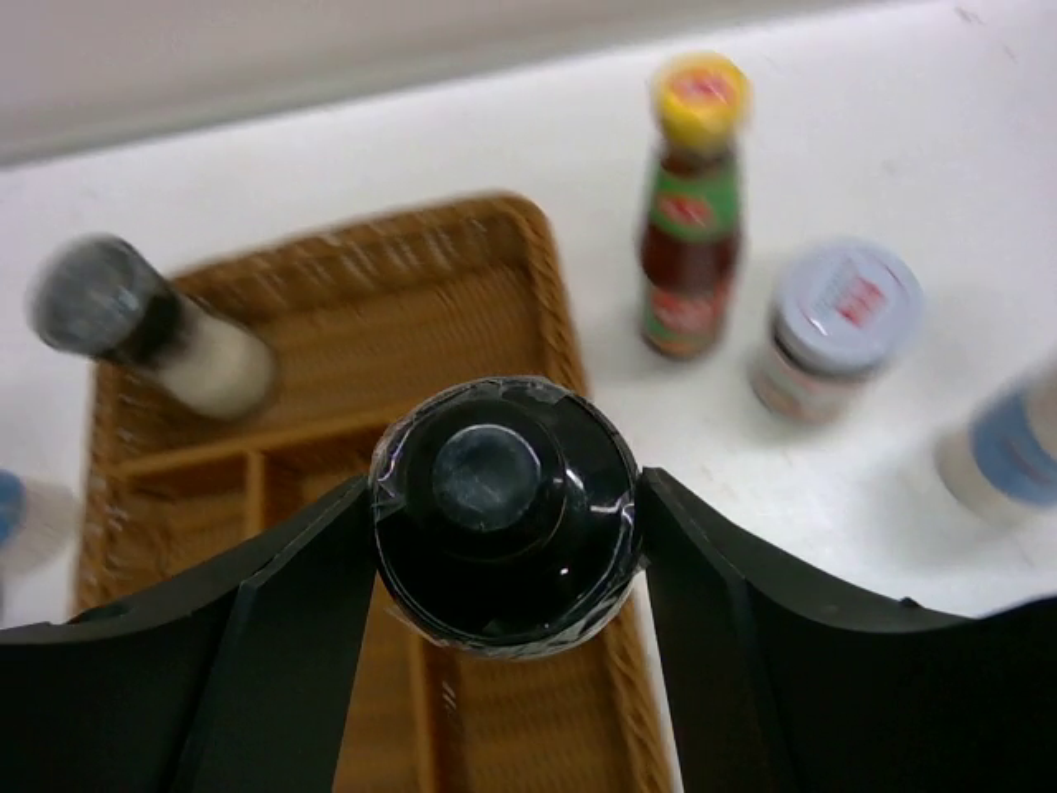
**Set the gripper width for the sauce bottle at (691, 238): how wide is it? Tell me briefly.**
About 3.7 cm.

**Work out how far the sauce bottle at (691, 238) is from the silver-lidded jar at (104, 306). Tell me briefly.**
It comes to 27.5 cm.

